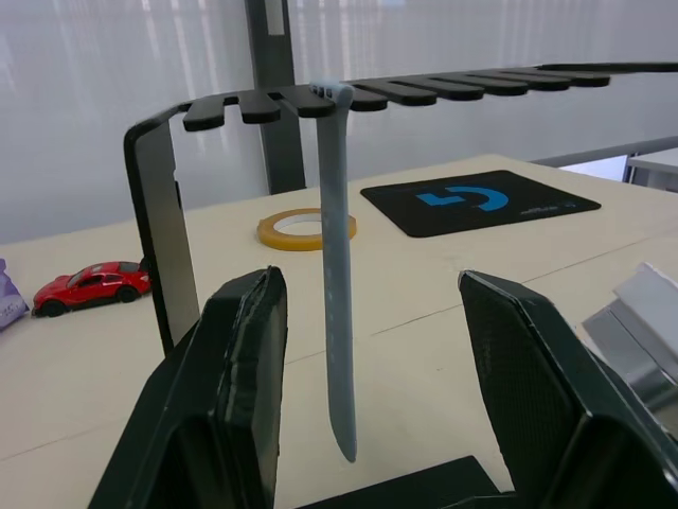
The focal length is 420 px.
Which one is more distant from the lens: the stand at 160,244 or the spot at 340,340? That would be the spot at 340,340.
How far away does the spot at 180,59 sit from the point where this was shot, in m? It's roughly 0.692 m from the lens.
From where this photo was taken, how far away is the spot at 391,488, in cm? It's 18.2 cm away.
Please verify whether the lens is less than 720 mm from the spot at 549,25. No.
